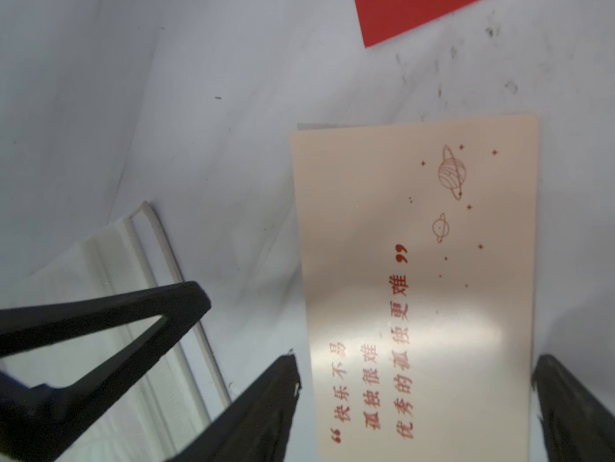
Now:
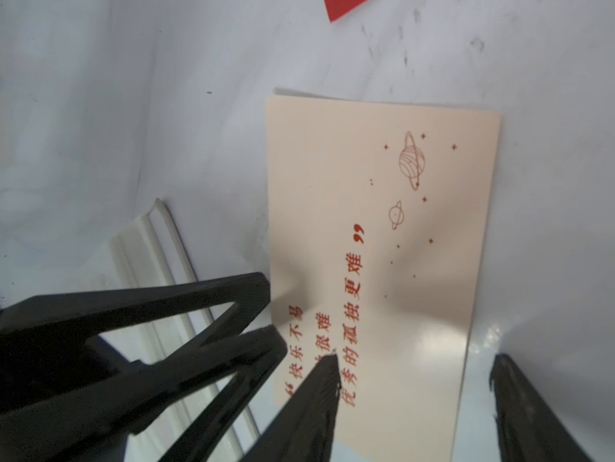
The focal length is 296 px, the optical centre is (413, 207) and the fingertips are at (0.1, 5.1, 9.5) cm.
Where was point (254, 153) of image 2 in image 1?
[268, 163]
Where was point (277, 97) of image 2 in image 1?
[302, 132]
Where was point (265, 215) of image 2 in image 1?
[282, 232]
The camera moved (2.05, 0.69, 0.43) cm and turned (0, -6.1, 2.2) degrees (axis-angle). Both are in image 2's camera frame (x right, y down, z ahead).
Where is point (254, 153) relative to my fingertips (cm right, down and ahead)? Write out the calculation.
Match in image 1: (268, 163)
Lens distortion: small
Without the rotation = (268, 163) rotated by (0, 6.1, -2.2) degrees = (304, 170)
Disparity in x = 304 - 254 = 50 px
Pixels from centre = 304 - 413 = -109 px
Depth = (focal length · move right - pixels from centre · move ahead) / disparity = (296 · 2.05 - (-109) · 0.43) / 50 = (606.8 - (-46.87)) / 50 = 653.67 / 50 = 13.1 cm
Right of the camera ≈ -7.0 cm
Down from the camera ≈ -2.2 cm
From the fingertips = (right, down, depth) - fingertips = (-7.0, -2.2, 13.1) - (0.1, 5.1, 9.5) = (-7.1, -7.3, 3.6) cm
Between the fingers? no
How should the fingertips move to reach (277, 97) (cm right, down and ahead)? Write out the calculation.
Match in image 1: (302, 132)
Lens distortion: small
Without the rotation = (302, 132) rotated by (0, 6.1, -2.2) degrees = (334, 138)
Disparity in x = 334 - 277 = 57 px
Pixels from centre = 334 - 413 = -79 px
Depth = (focal length · move right - pixels from centre · move ahead) / disparity = (296 · 2.05 - (-79) · 0.43) / 57 = (606.8 - (-33.97)) / 57 = 640.77 / 57 = 11.2 cm
Right of the camera ≈ -5.1 cm
Down from the camera ≈ -3.8 cm
From the fingertips = (right, down, depth) - fingertips = (-5.1, -3.8, 11.2) - (0.1, 5.1, 9.5) = (-5.2, -8.9, 1.7) cm
Between the fingers? no
